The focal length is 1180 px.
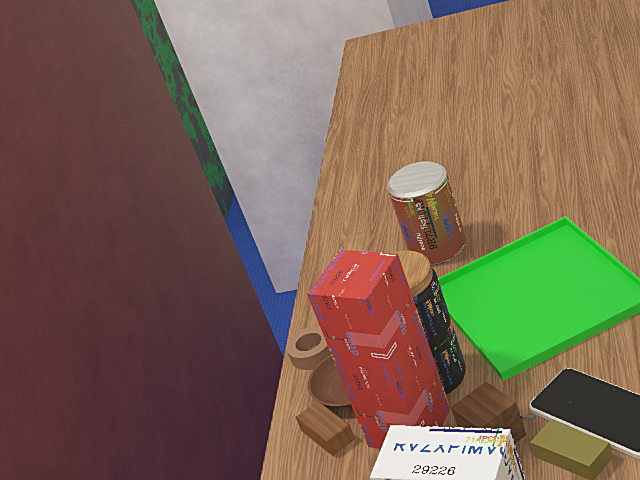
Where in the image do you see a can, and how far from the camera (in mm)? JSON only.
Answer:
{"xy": [427, 211], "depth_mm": 1410}

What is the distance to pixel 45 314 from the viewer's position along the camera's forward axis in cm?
159.2

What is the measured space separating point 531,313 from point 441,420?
18.1 centimetres

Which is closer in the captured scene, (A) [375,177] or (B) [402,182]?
(B) [402,182]

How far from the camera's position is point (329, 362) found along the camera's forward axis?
1344 millimetres

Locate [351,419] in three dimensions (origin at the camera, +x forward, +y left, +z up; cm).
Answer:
(127.7, -3.4, -19.4)

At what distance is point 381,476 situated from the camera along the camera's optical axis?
3.573 ft

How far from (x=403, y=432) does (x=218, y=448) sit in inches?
40.06

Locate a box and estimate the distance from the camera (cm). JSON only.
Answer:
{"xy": [378, 343], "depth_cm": 111.9}

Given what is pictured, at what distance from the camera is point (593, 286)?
52.26 inches

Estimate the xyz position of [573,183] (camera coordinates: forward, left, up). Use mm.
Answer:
(1509, -323, 72)

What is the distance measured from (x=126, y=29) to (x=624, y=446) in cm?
125.8

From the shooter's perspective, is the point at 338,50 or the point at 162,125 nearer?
the point at 162,125

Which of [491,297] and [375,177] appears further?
[375,177]

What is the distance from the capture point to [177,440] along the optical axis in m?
1.930

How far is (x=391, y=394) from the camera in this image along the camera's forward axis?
115.9 centimetres

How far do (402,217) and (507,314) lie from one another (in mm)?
184

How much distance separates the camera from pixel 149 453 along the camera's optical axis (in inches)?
71.64

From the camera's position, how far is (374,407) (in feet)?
3.889
